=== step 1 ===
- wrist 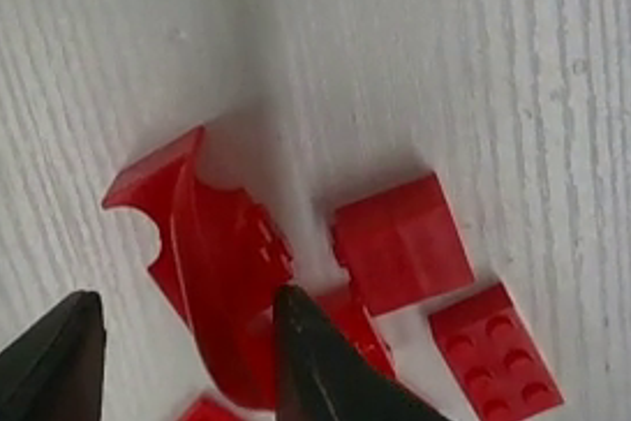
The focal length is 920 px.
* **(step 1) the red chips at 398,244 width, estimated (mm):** 21
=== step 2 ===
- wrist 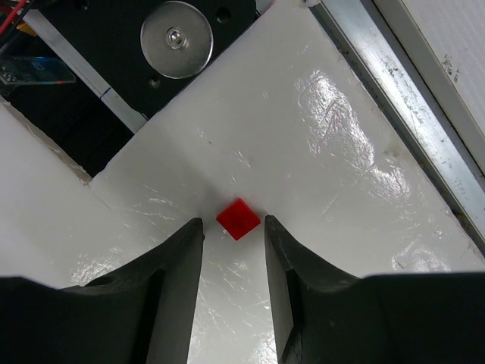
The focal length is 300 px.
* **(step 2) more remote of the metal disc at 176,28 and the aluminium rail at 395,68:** aluminium rail
